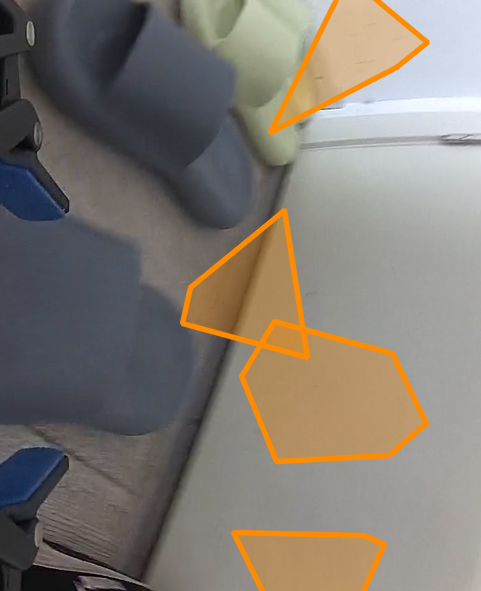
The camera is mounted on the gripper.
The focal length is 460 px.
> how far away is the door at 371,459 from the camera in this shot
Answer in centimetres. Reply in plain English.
The estimated depth of the door at 371,459 from the camera is 31.8 cm.
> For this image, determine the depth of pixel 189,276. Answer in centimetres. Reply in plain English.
In this image, the depth of pixel 189,276 is roughly 37.1 cm.
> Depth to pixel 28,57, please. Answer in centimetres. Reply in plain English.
Pixel 28,57 appears at a camera distance of 21.7 cm.
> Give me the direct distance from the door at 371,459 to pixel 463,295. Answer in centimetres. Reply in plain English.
In the real scene, the door at 371,459 and pixel 463,295 are separated by 16.9 cm, point to point.
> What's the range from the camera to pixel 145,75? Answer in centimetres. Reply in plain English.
Pixel 145,75 appears at a camera distance of 24.7 cm.
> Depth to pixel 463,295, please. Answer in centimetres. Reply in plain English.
From the viewpoint of this photo, pixel 463,295 is 37.8 cm away.
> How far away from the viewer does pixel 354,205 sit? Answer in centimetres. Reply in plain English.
The depth of pixel 354,205 is 49.9 cm.
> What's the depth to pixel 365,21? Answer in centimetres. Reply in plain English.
The camera is separated from pixel 365,21 by 53.7 cm.
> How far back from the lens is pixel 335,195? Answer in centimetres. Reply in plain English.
From the viewpoint of this photo, pixel 335,195 is 52.0 cm away.
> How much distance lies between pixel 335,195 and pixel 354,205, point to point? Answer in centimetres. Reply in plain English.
Pixel 335,195 and pixel 354,205 are 3.1 cm apart.
